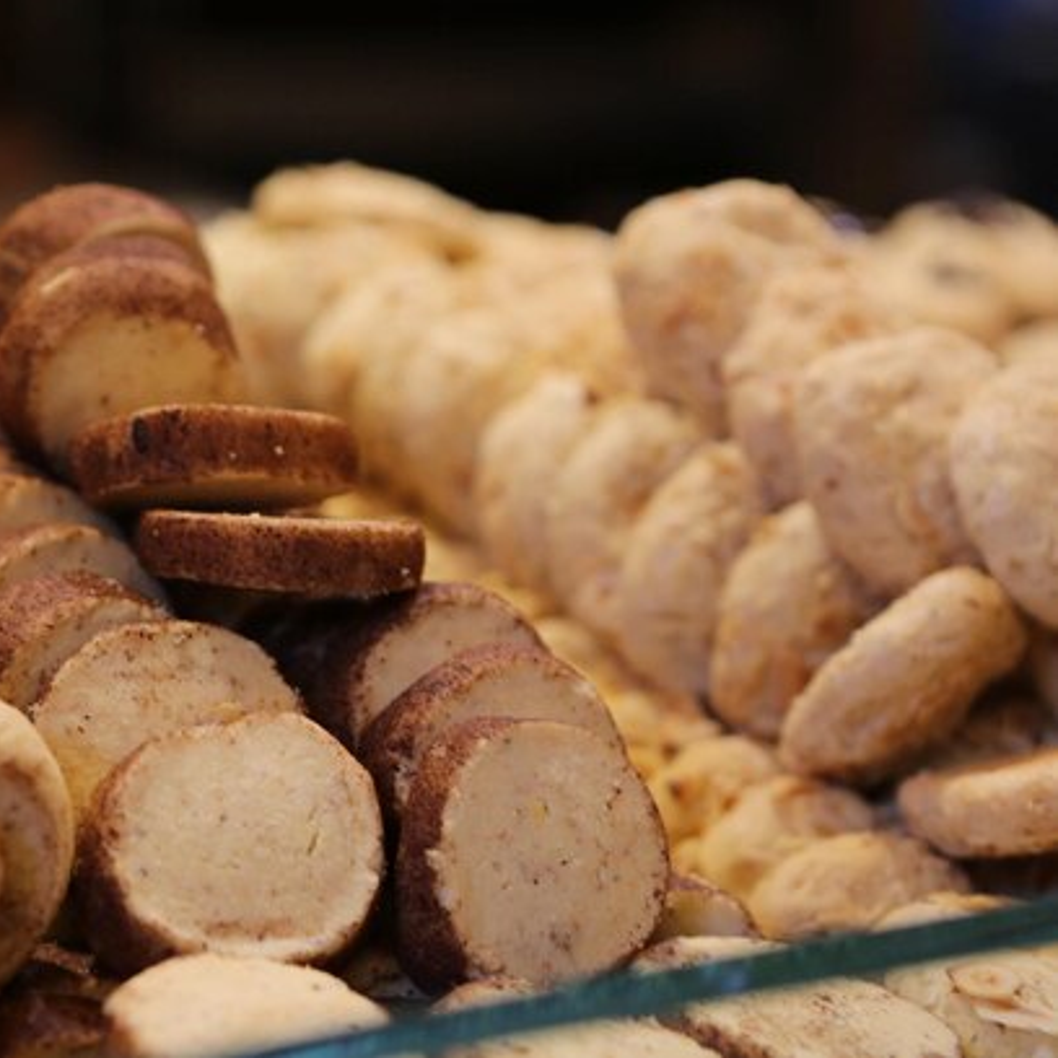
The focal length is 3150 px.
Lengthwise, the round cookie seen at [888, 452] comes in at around 1.9 in.
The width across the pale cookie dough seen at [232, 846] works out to 1.9 in.
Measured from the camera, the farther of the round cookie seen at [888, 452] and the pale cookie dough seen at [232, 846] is the round cookie.
